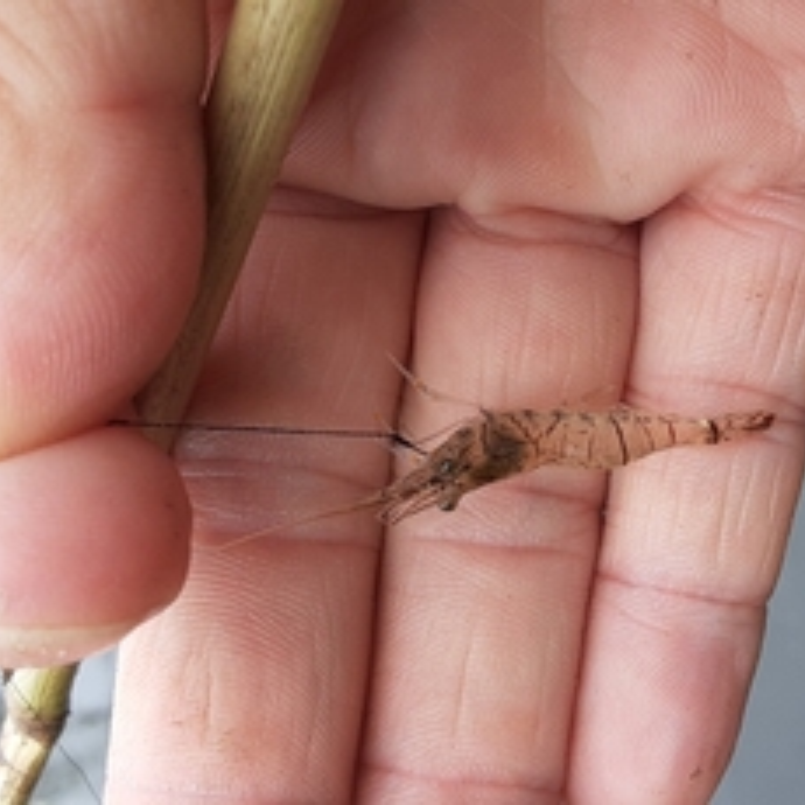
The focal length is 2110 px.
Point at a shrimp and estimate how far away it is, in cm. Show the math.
Position in the image: (547, 446)
Edges: (362, 505), (771, 414)
Apparent span = sqrt((771 - 362)^2 + (505 - 414)^2) = 419 px
Actual span: about 3.6 cm
Depth = focal length * actual span / apparent span = 2110 * 3.6 / 419 = 18.1 cm
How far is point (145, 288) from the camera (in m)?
0.143
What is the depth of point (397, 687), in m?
0.181
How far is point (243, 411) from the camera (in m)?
0.172
